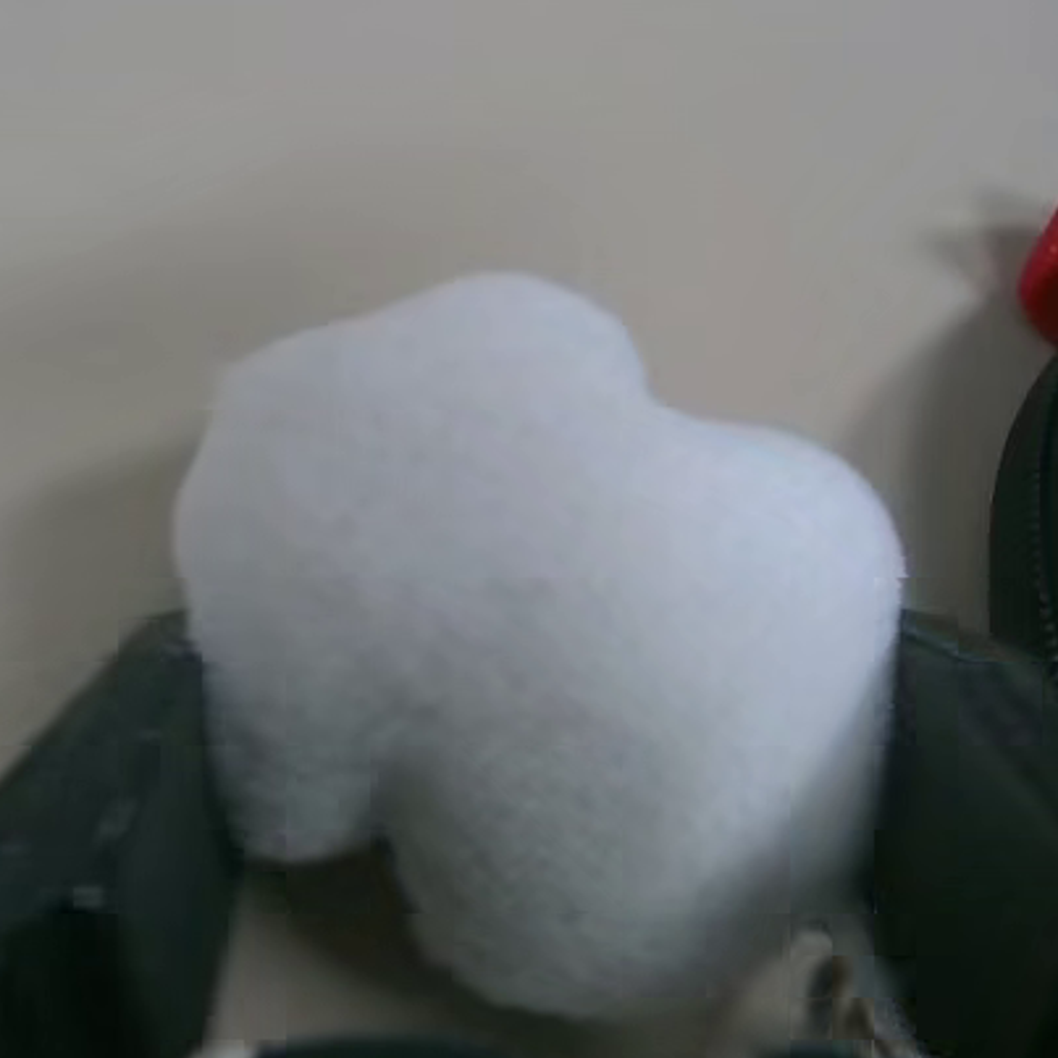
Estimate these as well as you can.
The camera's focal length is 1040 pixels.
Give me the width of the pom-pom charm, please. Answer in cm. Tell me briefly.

4.3 cm or so.

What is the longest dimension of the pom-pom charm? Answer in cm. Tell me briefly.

Somewhere around 6.3 cm.

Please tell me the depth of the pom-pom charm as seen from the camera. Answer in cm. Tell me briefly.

7.5 cm.

